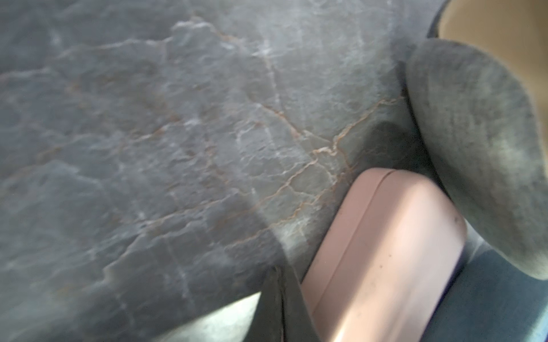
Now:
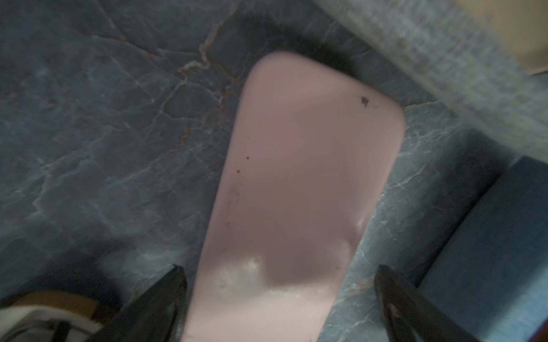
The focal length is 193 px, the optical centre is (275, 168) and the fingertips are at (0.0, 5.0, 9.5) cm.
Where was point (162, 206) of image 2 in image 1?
[253, 277]
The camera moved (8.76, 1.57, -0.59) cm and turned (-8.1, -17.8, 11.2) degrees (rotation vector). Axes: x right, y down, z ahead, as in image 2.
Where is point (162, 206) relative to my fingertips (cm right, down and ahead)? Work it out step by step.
Same point in image 1: (253, 277)
Lens distortion: small
With the camera's turn undone = (253, 277) rotated by (8.1, 17.8, -11.2) degrees = (331, 242)
Disparity in x = 331 - 162 = 169 px
Pixels from centre = 331 - 275 = 56 px
Depth = (focal length × move right - pixels from centre × move ahead) / disparity = (193 × 8.76 - 56 × (-0.59)) / 169 = (1690.68 - (-33.04)) / 169 = 1723.72 / 169 = 10.2 cm
Right of the camera = (x - centre x) × depth / focal length = (162 - 275) × 10.2 / 193 = -6.0 cm
Down from the camera = (y - centre y) × depth / focal length = (206 - 168) × 10.2 / 193 = 2.0 cm
From the fingertips = (right, down, depth) - fingertips = (-6.0, 2.0, 10.2) - (0.0, 5.0, 9.5) = (-6.0, -3.0, 0.7) cm
Between the fingers? no
